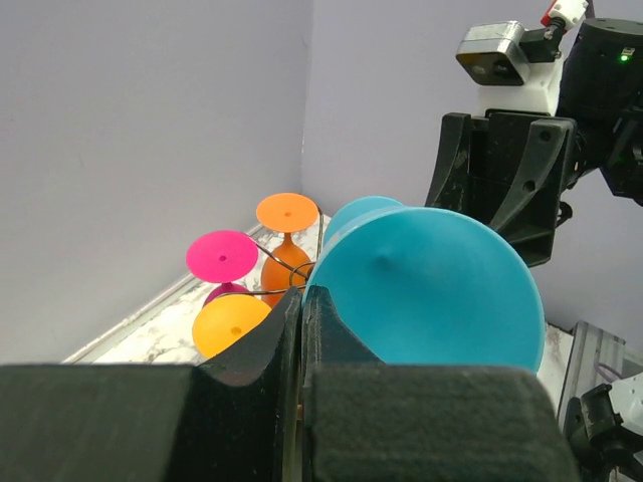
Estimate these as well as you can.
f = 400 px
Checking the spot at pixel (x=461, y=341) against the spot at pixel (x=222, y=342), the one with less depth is the spot at pixel (x=461, y=341).
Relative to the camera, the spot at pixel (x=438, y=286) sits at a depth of 16.9 centimeters.
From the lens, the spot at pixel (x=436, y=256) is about 16.3 centimeters away.
